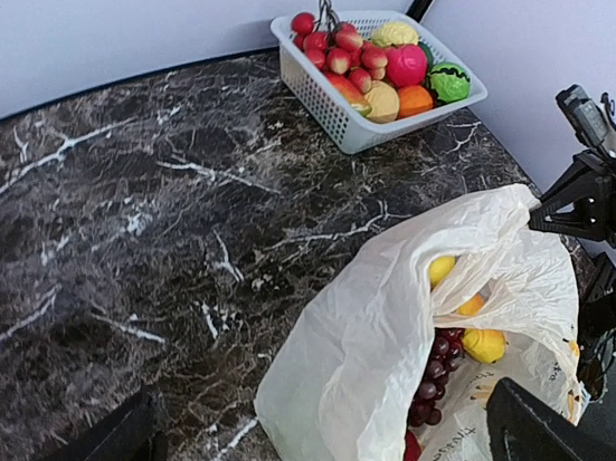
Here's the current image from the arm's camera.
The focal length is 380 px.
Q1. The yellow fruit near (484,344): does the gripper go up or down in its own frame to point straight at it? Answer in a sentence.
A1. To aim directly at the yellow fruit near (484,344), the end effector must shift, in its own frame, down.

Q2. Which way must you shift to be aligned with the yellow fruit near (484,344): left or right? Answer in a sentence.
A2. The lateral correction needed for the yellow fruit near (484,344) is to the right.

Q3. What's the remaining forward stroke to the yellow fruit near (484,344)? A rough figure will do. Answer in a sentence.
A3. The fingertips would draw even with the yellow fruit near (484,344) after a forward move of 23 centimeters.

